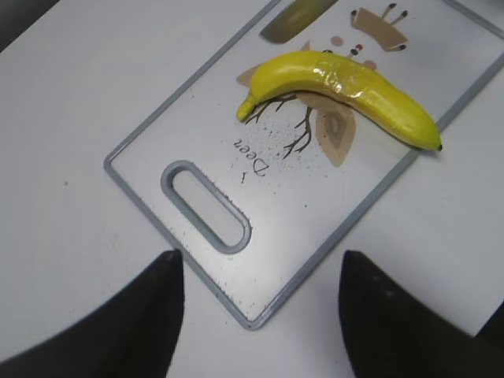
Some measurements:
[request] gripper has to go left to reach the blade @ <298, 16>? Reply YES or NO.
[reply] NO
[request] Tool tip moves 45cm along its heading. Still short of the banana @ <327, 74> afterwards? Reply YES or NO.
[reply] NO
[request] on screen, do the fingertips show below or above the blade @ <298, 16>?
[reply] below
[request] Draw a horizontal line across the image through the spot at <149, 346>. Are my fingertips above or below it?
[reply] above
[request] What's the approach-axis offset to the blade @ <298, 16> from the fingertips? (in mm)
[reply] 340mm
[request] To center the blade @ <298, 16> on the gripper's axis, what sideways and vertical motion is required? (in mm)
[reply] right 41mm; up 89mm
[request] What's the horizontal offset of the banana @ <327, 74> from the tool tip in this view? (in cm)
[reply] right 6.3cm
